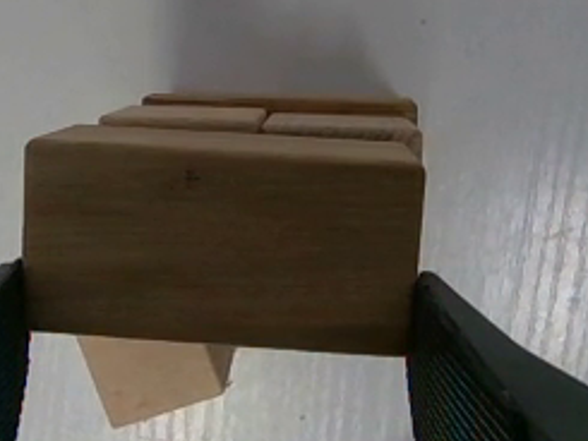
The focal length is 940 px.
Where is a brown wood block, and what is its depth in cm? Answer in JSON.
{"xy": [171, 236], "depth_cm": 14.0}
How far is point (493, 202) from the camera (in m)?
0.247
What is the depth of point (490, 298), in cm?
25.1
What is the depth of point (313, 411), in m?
0.259
